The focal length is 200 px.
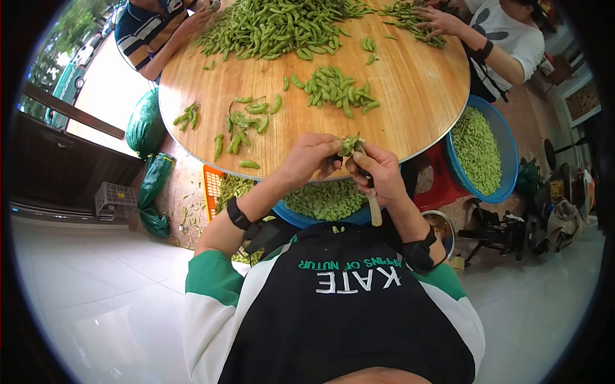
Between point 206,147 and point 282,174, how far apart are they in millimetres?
270

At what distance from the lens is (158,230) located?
1115mm

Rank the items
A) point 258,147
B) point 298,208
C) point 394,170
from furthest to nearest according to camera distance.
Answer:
point 298,208 → point 258,147 → point 394,170

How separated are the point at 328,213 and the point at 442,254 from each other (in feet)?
1.14

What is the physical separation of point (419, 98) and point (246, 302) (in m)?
0.54

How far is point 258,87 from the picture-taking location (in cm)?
44.7

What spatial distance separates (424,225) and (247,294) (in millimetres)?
313

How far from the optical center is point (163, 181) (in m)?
1.28

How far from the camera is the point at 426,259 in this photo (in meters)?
0.30

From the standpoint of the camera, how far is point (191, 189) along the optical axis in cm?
127.3

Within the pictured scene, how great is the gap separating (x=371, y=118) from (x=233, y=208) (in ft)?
1.12

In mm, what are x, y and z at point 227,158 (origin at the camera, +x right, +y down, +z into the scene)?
(-192, -62, 426)

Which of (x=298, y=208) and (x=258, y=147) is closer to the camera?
(x=258, y=147)

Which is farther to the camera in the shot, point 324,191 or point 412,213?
point 324,191

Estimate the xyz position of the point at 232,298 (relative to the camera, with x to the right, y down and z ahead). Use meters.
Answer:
(-0.099, 0.143, 0.206)

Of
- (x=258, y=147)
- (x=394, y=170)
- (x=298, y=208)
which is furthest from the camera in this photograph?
(x=298, y=208)

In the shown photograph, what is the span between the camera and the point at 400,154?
0.39m

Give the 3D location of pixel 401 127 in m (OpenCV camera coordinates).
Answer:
(0.207, -0.132, 0.400)

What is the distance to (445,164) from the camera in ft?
2.13

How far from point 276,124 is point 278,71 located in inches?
6.37

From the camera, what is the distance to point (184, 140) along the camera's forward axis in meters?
0.45

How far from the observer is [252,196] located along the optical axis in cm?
30.6

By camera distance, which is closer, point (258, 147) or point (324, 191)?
point (258, 147)
